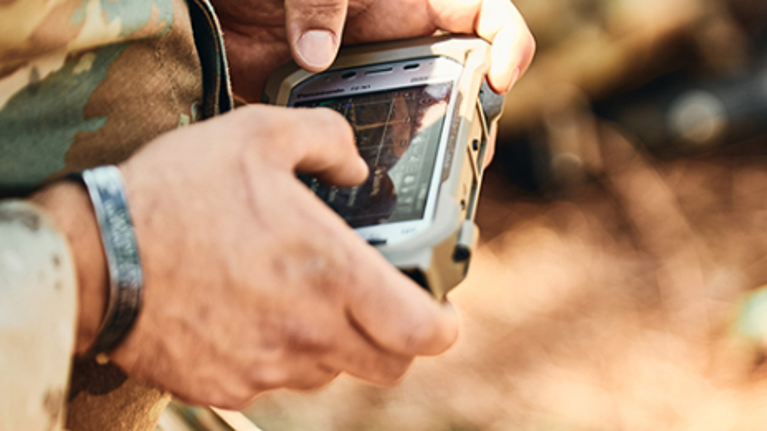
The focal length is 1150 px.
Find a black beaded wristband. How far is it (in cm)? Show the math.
Position in the image: (114, 256)
Edge pixels: (108, 167), (121, 341)
Size in the image = sqrt((121 - 108)^2 + (341 - 167)^2) = 174 px
Real size ≈ 6.5 cm
Distance = focal length * real size / size in the image = 1150 * 6.5 / 174 = 43.0 cm
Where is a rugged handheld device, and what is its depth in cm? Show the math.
Position in the image: (409, 147)
Edge pixels: (382, 45), (445, 293)
Size in the image = sqrt((445 - 382)^2 + (293 - 45)^2) = 256 px
Real size ≈ 12.9 cm
Distance = focal length * real size / size in the image = 1150 * 12.9 / 256 = 57.9 cm
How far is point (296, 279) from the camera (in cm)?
44.5
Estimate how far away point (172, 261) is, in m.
0.43
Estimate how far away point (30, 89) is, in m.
0.45
